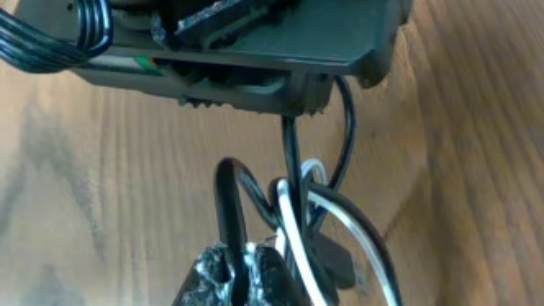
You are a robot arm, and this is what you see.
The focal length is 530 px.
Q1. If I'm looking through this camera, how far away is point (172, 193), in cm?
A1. About 30.8 cm

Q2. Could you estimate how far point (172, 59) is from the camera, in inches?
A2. About 4.5 in

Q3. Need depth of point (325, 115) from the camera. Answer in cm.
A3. About 32.4 cm

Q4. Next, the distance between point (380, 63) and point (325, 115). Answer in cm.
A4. About 22.1 cm

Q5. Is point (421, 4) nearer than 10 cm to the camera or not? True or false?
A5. False

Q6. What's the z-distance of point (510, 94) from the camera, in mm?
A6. About 328 mm

